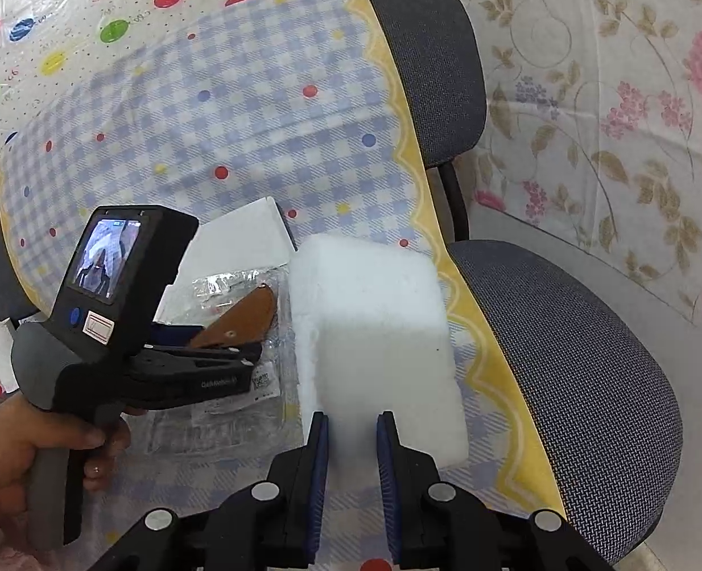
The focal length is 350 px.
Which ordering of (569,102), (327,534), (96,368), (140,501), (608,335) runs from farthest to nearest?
(569,102) > (608,335) > (140,501) > (327,534) > (96,368)

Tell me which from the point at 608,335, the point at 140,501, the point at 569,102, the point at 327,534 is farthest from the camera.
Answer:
the point at 569,102

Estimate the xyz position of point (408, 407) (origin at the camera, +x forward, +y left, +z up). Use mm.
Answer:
(131, -23, -48)

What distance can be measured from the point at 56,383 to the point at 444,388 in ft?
0.548

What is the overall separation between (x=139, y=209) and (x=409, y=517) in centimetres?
18.9

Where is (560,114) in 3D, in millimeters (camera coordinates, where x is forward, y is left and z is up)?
(346, -258, 226)

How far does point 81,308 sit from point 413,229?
12.70 inches

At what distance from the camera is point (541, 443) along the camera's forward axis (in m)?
0.158

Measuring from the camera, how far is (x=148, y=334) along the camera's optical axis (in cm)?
15.3

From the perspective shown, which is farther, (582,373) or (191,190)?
(191,190)

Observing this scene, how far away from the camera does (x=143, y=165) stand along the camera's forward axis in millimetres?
334

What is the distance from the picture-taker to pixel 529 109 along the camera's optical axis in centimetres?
38.8

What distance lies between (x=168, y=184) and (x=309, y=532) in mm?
386

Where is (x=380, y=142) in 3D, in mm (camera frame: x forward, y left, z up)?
(358, -31, 157)

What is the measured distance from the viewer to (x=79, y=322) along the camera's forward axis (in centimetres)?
13.8

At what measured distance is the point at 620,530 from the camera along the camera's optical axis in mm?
106

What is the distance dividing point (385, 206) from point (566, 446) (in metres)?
0.299

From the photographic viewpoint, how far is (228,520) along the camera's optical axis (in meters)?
0.059

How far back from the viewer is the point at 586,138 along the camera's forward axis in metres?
0.327

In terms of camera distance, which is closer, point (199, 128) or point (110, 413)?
point (110, 413)

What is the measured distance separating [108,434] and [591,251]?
0.532m

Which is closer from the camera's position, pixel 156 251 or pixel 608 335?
pixel 156 251

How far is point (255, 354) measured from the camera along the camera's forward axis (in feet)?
0.869
